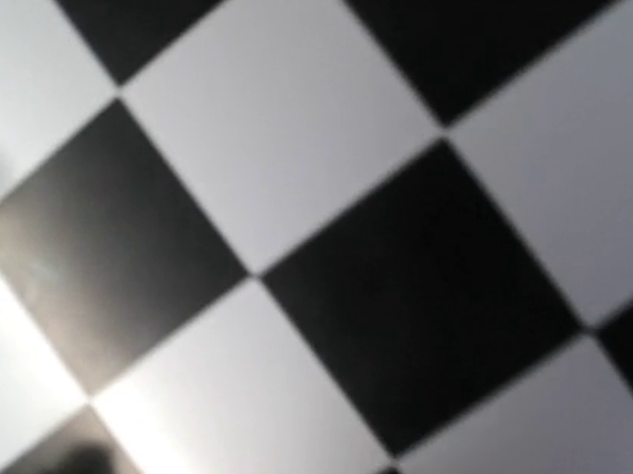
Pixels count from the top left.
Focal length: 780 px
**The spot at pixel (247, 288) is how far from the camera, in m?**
0.104

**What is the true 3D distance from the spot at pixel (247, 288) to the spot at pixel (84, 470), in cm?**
3.8

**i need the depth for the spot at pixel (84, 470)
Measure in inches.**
4.3

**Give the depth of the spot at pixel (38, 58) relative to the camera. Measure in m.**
0.107

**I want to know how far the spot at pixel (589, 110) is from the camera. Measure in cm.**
9.6

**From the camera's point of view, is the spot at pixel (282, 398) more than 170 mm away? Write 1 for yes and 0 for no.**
0

